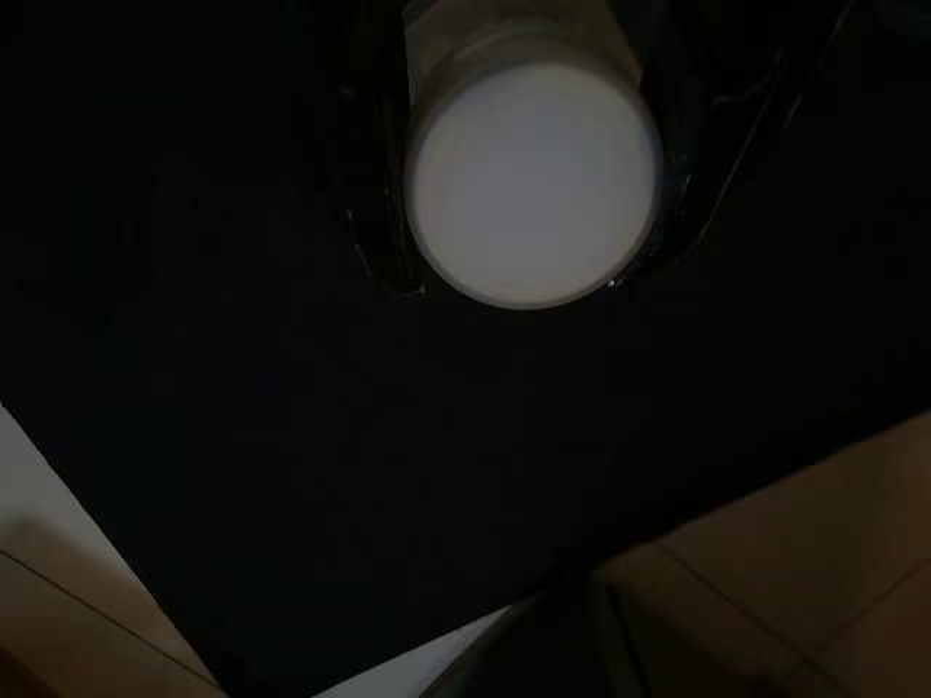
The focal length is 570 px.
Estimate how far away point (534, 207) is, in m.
0.077
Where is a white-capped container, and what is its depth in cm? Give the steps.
Position in the image: (531, 181)
Edge pixels: (406, 154), (662, 154)
Size in pixels = 662 - 406 = 256 px
Real size ~ 3.3 cm
Distance = focal length * real size / size in pixels = 570 * 3.3 / 256 = 7.3 cm
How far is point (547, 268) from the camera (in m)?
0.080
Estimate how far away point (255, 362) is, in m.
0.703
